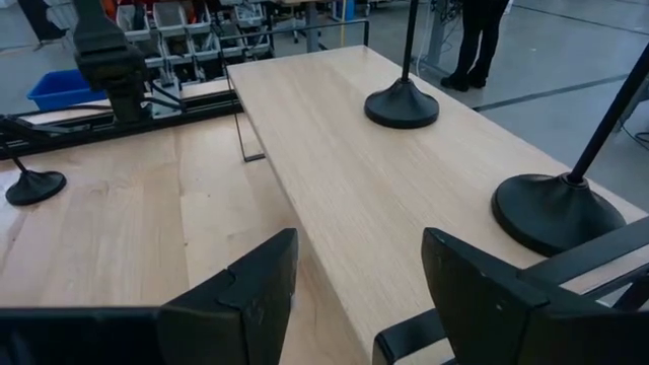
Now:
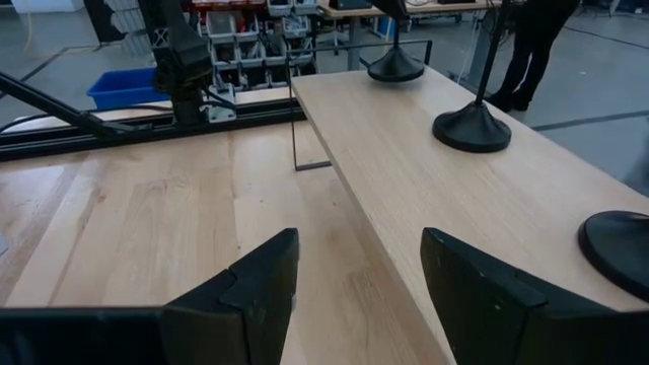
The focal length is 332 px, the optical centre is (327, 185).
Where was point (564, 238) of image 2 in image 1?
[480, 207]
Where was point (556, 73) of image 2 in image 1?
[509, 51]
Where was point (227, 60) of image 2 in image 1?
[180, 53]
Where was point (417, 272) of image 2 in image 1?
[335, 250]
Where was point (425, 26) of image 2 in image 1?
[384, 10]
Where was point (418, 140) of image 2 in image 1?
[350, 122]
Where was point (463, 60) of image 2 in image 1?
[421, 42]
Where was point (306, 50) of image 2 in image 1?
[262, 39]
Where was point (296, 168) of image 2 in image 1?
[245, 160]
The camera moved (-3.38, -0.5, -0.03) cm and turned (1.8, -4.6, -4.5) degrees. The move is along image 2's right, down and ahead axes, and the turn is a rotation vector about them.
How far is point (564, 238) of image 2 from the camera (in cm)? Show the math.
Same point in image 1: (480, 207)
Lens distortion: small
Without the rotation = (480, 207) rotated by (-1.8, 4.6, 4.5) degrees = (511, 232)
Parallax in x = 511 − 564 = -53 px
Pixels from centre = 511 − 327 = 184 px
Depth = (focal length × move right − pixels from centre × move ahead) / parallax = (332 × (-3.38) − 184 × (-0.03)) / (-53) = (-1122.16 − (-5.52)) / (-53) = -1116.64 / (-53) = 21.1 cm
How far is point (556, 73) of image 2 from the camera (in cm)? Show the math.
Same point in image 1: (509, 51)
Lens distortion: small
Without the rotation = (509, 51) rotated by (-1.8, 4.6, 4.5) degrees = (553, 73)
Parallax in x = 553 − 556 = -3 px, too small to triangulate
Depth by eye ≈ 316.5 cm
